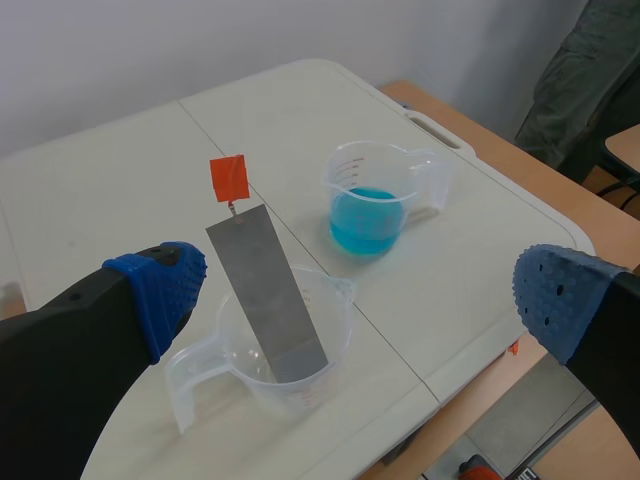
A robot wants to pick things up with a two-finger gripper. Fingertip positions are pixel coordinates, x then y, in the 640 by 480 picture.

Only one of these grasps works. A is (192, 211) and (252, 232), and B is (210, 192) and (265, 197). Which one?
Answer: B

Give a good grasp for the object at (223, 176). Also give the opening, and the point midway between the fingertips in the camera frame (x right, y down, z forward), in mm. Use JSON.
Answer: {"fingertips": [[183, 207], [285, 200]], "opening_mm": 60, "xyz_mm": [-53, -26, 236]}

